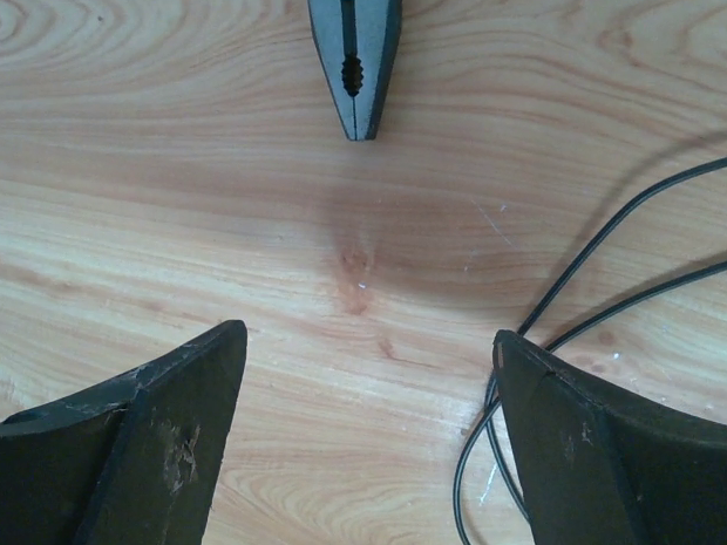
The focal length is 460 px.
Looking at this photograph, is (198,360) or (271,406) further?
(271,406)

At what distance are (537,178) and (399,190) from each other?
47mm

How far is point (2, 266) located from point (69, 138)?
0.090 m

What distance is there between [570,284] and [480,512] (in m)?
0.101

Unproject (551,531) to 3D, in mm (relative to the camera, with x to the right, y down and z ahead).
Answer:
(41, 57, 98)

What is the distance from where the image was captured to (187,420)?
0.105 meters

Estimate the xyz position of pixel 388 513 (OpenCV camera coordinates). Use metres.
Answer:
(0.011, 0.105, 0.197)

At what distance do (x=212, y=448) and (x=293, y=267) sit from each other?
8.2 cm

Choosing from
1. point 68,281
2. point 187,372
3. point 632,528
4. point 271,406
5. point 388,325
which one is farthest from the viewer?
point 68,281

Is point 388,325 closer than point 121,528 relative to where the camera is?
No

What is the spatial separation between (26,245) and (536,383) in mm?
252

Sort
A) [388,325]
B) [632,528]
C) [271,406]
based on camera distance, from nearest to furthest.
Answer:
[632,528], [388,325], [271,406]

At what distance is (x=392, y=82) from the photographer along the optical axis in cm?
15.7

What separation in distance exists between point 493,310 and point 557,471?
0.240ft

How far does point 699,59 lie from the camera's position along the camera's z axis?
0.127 meters

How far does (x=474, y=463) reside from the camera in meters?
0.178

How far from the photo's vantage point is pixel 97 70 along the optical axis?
19.6cm

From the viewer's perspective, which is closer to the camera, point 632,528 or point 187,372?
point 632,528

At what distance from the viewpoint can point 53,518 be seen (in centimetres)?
6.4

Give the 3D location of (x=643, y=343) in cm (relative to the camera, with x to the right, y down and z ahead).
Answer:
(9.2, 2.4, 14.8)

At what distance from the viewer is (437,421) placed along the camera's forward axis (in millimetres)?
179

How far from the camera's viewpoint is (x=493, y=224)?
15.6 cm

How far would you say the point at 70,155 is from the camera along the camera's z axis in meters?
0.211
